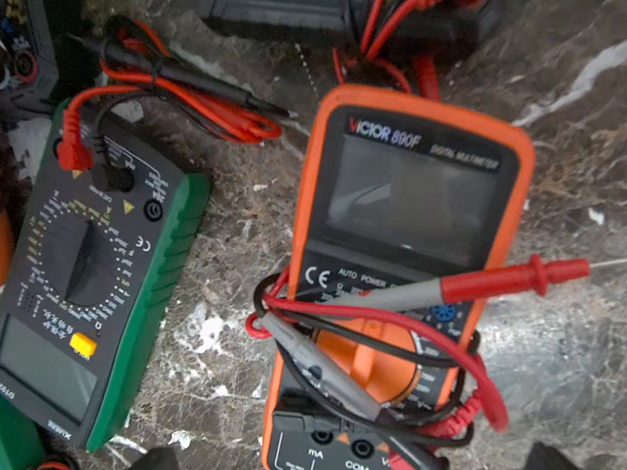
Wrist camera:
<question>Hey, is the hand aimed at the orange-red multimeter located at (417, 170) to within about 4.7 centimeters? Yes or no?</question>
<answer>No.</answer>
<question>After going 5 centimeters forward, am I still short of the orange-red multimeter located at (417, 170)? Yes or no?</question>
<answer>Yes.</answer>
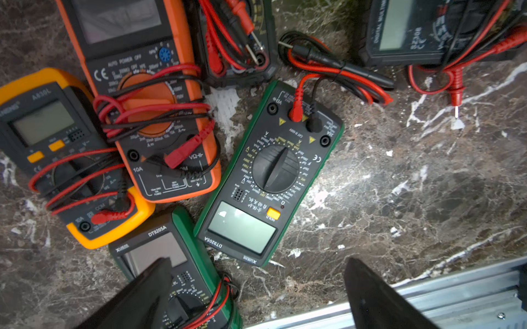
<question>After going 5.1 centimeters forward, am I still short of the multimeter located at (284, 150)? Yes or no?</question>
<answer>Yes.</answer>
